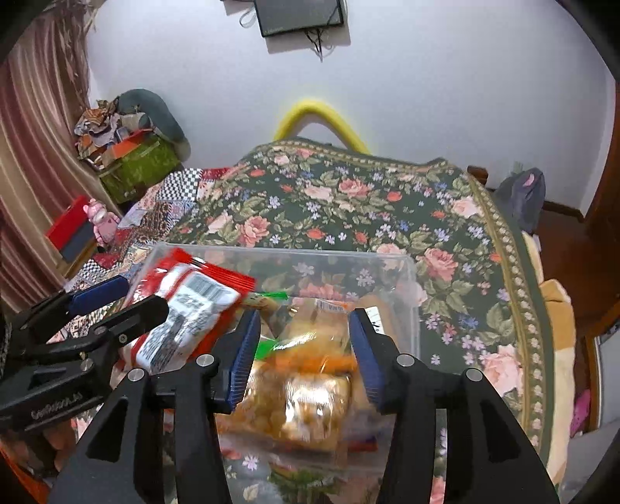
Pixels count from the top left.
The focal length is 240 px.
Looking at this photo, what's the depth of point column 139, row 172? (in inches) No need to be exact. 45 inches
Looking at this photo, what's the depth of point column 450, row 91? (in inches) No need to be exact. 32 inches
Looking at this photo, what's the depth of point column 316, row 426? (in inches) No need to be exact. 4 inches
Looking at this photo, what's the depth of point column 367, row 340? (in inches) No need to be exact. 3 inches
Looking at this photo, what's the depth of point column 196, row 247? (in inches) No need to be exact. 9 inches
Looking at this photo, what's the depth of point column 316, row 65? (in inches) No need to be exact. 35 inches
